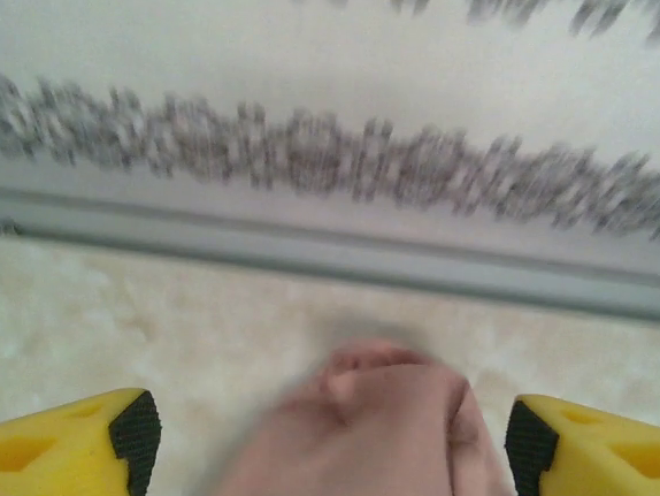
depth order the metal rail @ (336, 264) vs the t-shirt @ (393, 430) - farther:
The metal rail
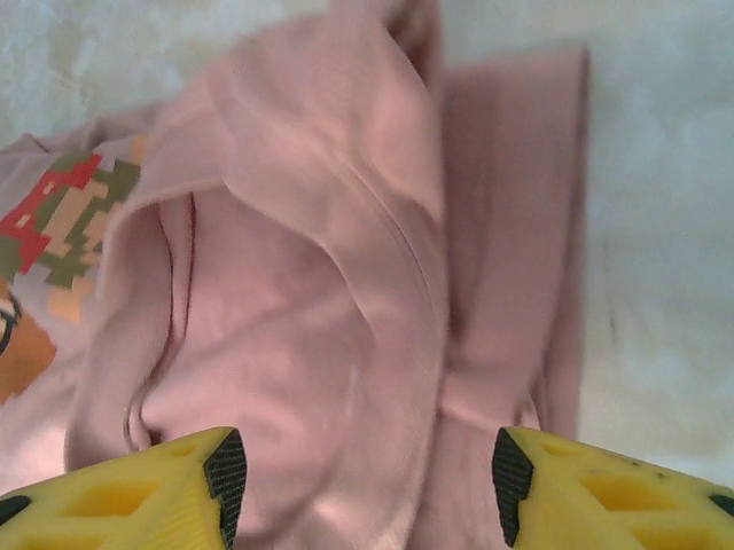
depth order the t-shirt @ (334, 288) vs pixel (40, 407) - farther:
Pixel (40, 407)
